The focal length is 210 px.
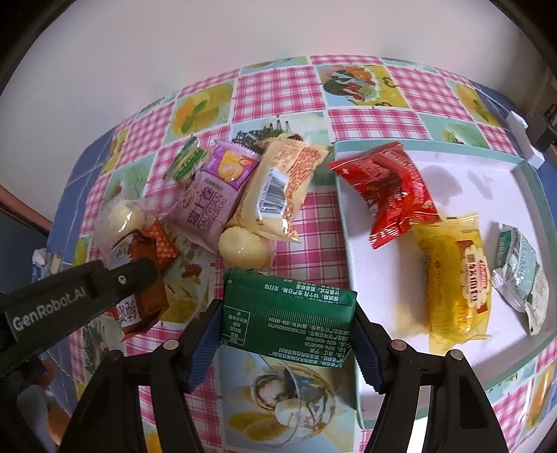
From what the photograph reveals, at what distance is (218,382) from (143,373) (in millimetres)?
118

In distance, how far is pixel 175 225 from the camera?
0.18 m

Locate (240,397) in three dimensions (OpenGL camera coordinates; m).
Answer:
(-0.036, -0.128, -0.147)

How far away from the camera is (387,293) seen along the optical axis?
0.493ft

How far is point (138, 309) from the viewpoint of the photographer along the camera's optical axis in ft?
0.37

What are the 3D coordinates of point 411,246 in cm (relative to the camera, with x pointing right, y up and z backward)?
(10.8, -0.1, -15.7)

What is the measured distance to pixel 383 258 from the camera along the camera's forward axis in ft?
0.52

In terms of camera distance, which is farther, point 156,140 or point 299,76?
point 156,140

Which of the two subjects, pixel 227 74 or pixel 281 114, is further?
pixel 227 74

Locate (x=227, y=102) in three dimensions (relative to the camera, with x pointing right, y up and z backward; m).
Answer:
(-0.081, 0.212, -0.259)

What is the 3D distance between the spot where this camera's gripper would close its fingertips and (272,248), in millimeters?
58

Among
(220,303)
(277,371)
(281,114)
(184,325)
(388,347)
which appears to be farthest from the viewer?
(281,114)

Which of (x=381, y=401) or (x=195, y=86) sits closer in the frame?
(x=381, y=401)

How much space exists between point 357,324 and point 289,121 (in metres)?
0.23

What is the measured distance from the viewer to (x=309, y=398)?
0.453ft

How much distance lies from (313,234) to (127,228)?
0.627ft

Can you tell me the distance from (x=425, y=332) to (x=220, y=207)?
7.90 inches

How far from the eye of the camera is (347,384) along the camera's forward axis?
13.7 centimetres

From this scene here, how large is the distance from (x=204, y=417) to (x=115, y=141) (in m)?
0.52

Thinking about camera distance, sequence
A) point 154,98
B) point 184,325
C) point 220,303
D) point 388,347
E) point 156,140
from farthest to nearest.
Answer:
1. point 154,98
2. point 156,140
3. point 184,325
4. point 220,303
5. point 388,347

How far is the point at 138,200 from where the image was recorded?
0.717 feet

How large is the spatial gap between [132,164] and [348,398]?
0.42 metres

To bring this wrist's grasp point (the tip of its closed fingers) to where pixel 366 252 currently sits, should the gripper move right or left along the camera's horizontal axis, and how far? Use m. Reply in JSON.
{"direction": "right", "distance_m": 0.066}

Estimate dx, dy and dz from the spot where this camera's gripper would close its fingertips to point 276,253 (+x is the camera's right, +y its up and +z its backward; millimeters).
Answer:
(-6, 30, -52)

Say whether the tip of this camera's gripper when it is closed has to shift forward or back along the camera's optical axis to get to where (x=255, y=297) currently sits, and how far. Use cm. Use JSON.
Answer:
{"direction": "back", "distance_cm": 2.5}

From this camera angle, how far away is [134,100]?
31.0 cm

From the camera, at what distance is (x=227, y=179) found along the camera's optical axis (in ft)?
0.57
